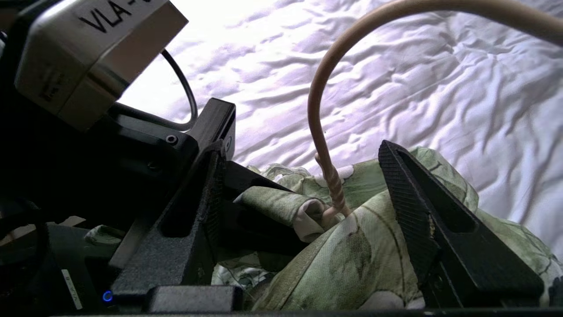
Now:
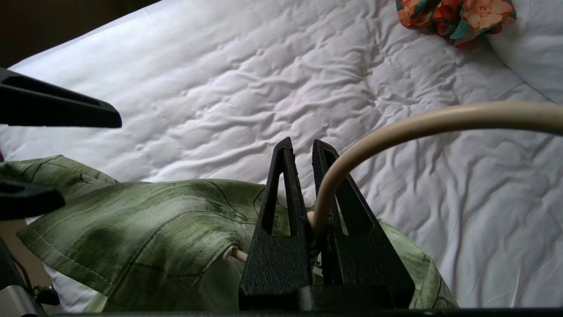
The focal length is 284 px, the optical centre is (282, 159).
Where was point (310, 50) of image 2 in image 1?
out of view
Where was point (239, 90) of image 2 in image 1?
[303, 24]
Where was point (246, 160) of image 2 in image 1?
[303, 98]
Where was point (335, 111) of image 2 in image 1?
[405, 54]
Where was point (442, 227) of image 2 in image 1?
[509, 193]
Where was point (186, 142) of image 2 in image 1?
[245, 76]
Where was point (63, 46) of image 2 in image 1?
out of view
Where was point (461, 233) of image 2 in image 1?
[531, 203]
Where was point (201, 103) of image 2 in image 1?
[263, 37]
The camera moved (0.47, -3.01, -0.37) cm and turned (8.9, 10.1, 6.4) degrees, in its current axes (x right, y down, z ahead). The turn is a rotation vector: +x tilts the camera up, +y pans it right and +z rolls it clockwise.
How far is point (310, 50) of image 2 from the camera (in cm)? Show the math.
Match in image 1: out of view, so can't triangulate
Estimated depth ≈ 66.8 cm
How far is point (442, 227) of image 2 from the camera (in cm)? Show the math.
Match in image 1: (509, 193)
Lens distortion: small
With the camera's turn undone = (509, 193) rotated by (-8.9, -10.1, -6.4) degrees = (445, 211)
Parallax in y = 211 − 227 = -16 px
Pixels from centre = 211 − 159 = 52 px
Depth = (focal length × move down − pixels from centre × move ahead) / parallax = (284 × (-3.01) − 52 × (-0.37)) / (-16) = (-854.84 − (-19.24)) / (-16) = -835.6 / (-16) = 52.2 cm
